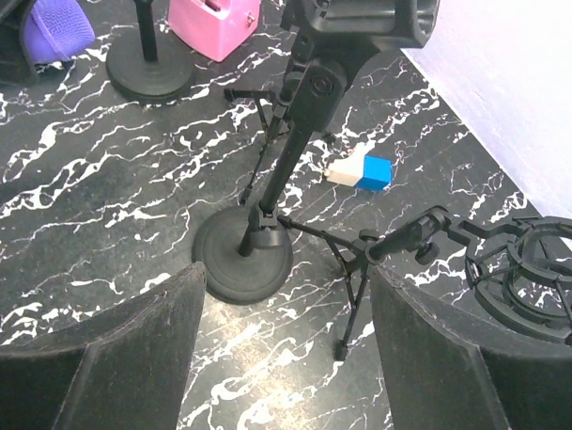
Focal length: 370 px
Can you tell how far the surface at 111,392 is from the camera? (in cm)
roughly 7.2 centimeters

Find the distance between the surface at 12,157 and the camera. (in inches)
roughly 16.1 inches

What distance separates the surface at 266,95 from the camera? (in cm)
roughly 42.5 centimeters

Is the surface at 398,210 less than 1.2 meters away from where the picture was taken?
yes

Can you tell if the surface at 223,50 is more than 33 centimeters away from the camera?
yes

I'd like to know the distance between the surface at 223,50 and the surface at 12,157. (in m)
roughly 0.287 meters

